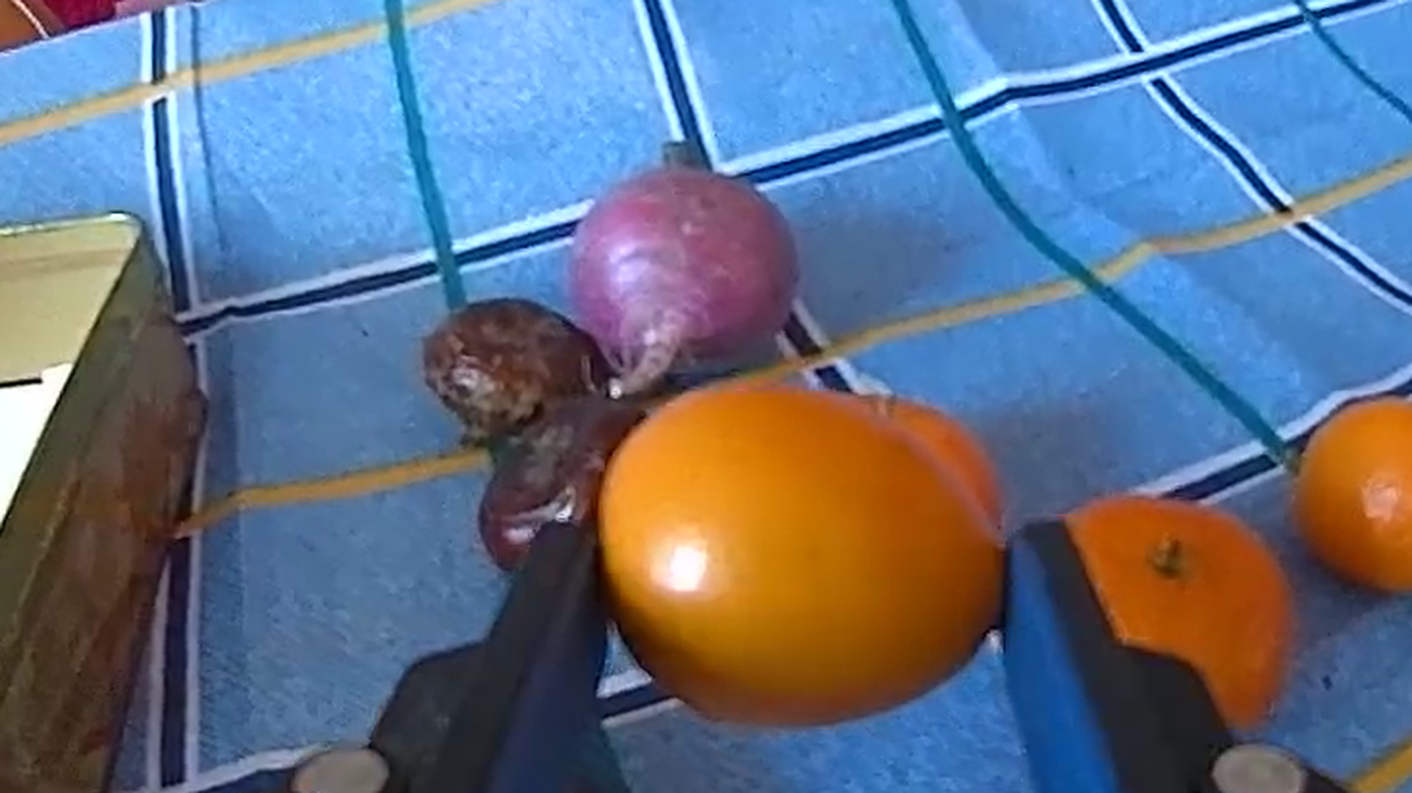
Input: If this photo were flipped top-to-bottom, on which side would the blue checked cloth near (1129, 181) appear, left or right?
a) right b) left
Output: a)
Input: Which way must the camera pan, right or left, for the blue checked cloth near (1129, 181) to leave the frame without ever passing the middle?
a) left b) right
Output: a)
